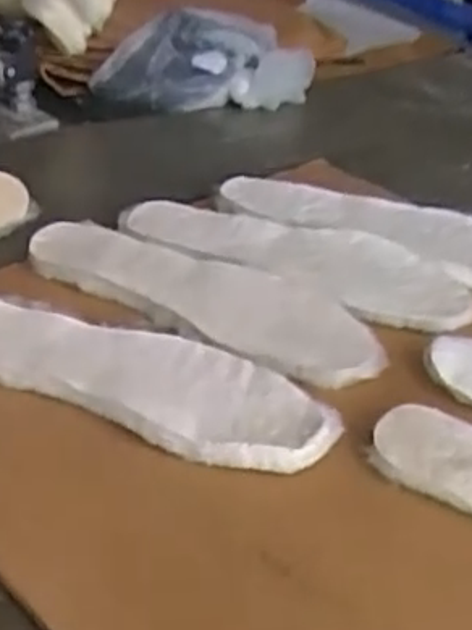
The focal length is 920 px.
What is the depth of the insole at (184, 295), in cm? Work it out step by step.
Opposite edges: (37, 230), (384, 368)
Physical size ≈ 28.2 cm
Size in pixels = √((384 - 37)² + (368 - 230)²) = 373 px
Distance from the camera = focal length × physical size / size in pixels = 920 × 28.2 / 373 = 69.6 cm
